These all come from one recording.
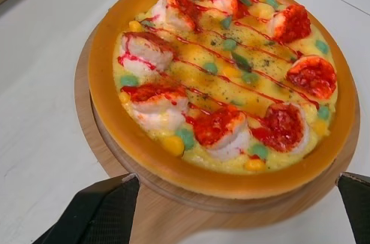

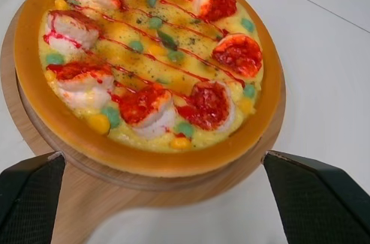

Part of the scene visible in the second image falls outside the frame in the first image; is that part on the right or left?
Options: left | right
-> right
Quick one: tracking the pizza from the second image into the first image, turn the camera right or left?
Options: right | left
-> right
